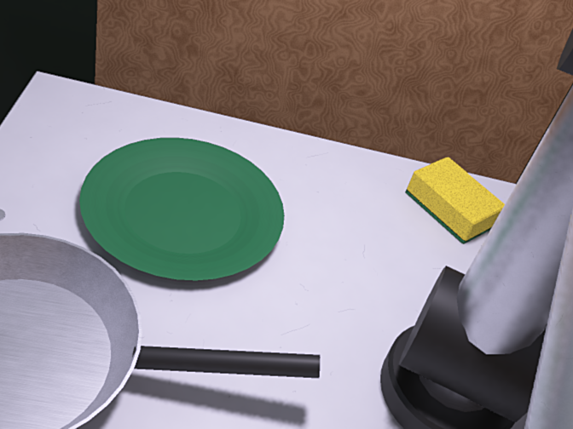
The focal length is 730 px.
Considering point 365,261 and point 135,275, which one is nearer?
point 135,275

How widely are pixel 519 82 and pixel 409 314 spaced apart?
0.65 metres

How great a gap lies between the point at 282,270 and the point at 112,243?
0.19 meters

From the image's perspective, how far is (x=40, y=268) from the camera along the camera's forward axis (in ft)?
2.47

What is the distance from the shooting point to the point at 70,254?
2.453ft

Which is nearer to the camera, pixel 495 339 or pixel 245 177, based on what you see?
pixel 495 339

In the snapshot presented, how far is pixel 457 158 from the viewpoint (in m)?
1.44

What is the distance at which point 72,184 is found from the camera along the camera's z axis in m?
0.87

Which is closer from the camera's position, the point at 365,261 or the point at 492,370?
the point at 492,370

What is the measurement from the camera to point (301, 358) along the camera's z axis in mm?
670

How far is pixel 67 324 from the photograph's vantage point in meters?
0.72

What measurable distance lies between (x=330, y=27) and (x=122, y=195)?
1.901 feet

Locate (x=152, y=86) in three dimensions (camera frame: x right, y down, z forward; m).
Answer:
(-0.257, -0.246, 1.403)

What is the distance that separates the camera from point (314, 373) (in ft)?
2.19

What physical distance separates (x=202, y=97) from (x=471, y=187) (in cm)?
63.1

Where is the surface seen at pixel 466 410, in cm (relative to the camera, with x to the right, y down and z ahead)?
(17.4, 19.0, 71.0)

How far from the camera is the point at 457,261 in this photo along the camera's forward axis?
913 mm
